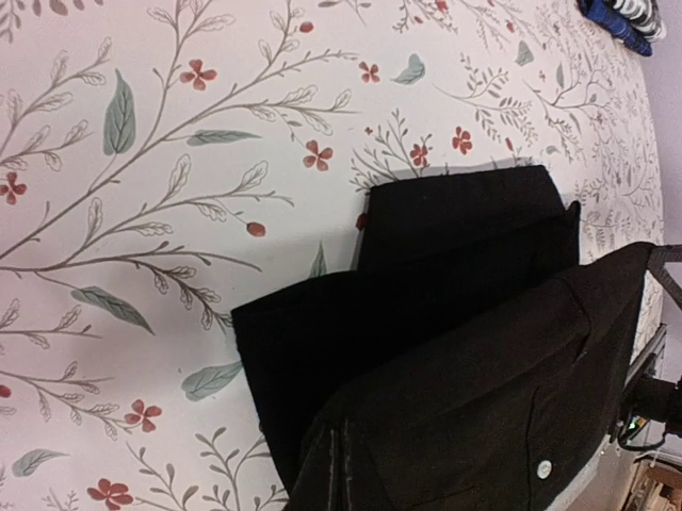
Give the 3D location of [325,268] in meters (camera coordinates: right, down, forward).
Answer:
(-0.005, 0.008, 0.158)

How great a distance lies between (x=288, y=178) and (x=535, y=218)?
167 millimetres

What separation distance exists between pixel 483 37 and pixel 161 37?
20.2 cm

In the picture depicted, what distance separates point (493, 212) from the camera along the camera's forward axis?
198 millimetres

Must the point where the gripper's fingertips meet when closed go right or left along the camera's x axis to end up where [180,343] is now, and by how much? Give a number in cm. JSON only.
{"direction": "left", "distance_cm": 6.2}

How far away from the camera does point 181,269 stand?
13.0 cm

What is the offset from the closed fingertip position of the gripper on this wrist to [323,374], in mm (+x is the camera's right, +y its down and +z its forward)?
(-6, 0, 52)

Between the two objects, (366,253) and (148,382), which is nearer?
(148,382)

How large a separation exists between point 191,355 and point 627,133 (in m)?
0.515

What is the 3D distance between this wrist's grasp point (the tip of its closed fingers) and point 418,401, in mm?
35

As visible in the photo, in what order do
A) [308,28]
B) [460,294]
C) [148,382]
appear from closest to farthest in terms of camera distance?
1. [148,382]
2. [308,28]
3. [460,294]

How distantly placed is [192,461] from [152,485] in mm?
23

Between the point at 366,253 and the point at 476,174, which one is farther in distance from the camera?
the point at 476,174

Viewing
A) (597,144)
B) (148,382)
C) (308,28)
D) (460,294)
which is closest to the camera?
(148,382)

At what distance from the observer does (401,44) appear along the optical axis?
17.4 centimetres

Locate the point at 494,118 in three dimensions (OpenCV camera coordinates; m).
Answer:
(0.102, -0.085, 0.210)

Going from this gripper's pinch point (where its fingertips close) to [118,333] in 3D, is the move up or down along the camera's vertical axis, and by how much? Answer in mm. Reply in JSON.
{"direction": "up", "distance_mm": 20}

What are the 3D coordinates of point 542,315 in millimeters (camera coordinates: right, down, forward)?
(92, 29, 144)

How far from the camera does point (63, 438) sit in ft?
0.344

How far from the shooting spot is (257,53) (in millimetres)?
139

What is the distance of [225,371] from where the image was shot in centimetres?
13.8

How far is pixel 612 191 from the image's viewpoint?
31.0 cm

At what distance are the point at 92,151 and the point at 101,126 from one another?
0.010 m

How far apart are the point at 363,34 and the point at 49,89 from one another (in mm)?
148

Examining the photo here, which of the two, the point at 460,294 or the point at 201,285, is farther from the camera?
the point at 460,294

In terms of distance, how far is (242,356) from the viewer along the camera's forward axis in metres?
0.141

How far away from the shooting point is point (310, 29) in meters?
0.150
